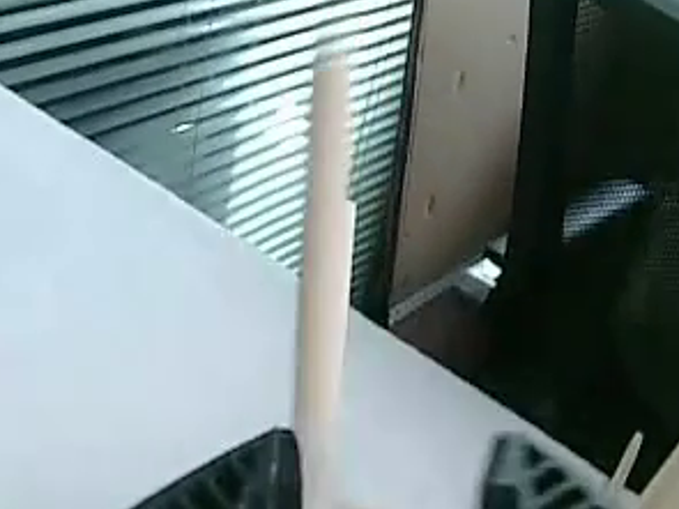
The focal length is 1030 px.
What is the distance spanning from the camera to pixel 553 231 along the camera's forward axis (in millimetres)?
670

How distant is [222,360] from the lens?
1.549ft

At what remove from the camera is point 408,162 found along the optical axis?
1173 millimetres

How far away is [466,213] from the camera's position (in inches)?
52.22

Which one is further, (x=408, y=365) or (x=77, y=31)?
(x=77, y=31)

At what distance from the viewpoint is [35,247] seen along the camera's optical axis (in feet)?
1.668

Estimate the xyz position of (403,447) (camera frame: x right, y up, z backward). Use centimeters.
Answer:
(2.8, -8.5, -45.1)

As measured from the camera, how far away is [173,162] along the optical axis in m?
1.059

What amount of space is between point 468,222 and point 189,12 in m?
0.505

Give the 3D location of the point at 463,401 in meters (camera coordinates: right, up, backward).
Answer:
(0.058, -0.069, -0.483)

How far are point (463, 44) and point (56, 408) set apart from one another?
80.5 cm

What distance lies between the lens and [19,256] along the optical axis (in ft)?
1.644

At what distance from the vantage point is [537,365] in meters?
0.744

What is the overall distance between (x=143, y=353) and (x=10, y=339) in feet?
0.187

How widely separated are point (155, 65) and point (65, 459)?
641 millimetres

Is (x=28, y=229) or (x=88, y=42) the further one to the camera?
(x=88, y=42)

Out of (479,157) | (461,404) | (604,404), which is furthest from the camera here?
(479,157)

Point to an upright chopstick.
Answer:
[325, 245]
